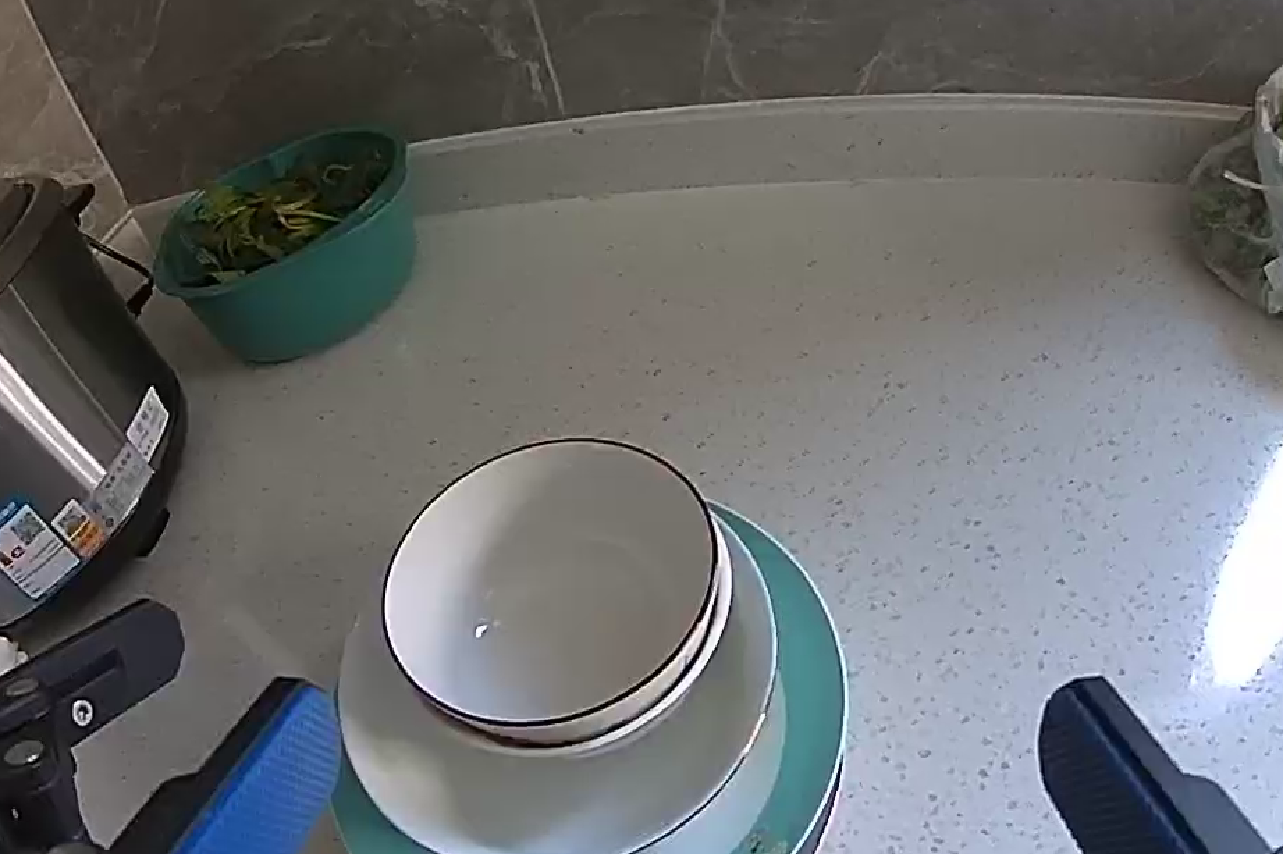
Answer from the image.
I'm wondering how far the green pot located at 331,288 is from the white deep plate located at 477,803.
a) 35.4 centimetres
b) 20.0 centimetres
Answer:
a
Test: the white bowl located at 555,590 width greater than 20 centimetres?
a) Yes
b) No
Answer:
b
